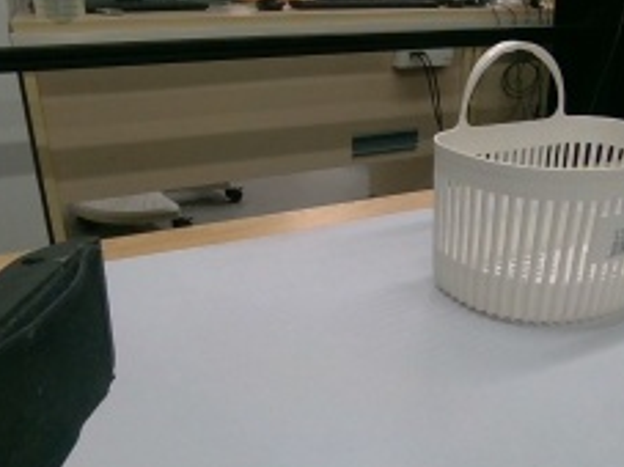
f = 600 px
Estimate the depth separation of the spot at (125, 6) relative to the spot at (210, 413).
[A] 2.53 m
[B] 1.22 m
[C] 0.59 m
B
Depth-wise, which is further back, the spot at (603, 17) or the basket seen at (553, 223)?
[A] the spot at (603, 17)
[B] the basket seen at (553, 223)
A
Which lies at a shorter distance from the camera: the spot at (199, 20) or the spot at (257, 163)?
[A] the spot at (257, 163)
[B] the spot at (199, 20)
B
